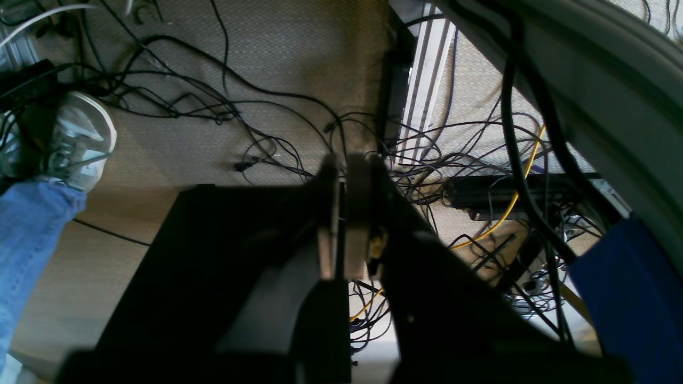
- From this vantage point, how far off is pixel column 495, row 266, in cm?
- 106.0 cm
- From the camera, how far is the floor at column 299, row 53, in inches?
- 23.0 in
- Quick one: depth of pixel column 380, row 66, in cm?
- 59.5 cm
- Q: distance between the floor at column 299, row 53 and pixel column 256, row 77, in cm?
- 10.8 cm
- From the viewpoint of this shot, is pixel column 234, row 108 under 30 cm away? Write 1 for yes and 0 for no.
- 0
